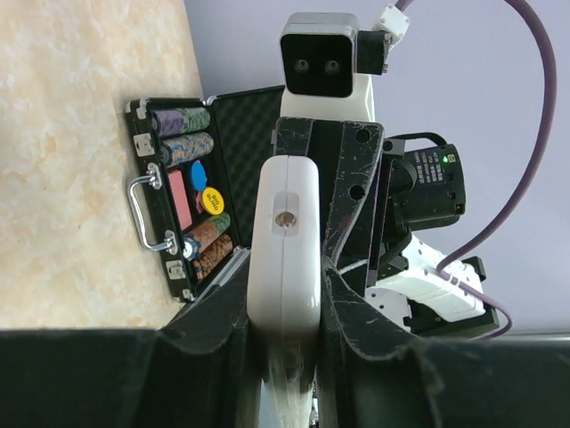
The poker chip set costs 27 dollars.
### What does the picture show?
A wrist camera view of a gripper over a marbled tabletop, with an open black case of poker chips and another robot arm nearby.

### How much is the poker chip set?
27 dollars

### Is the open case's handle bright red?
No, it's silver metal

### Are the camera and the point @ (x=287, y=223) separated by more than 6 centimeters? Reply YES or NO.
YES.

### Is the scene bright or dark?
Fairly bright and evenly lit

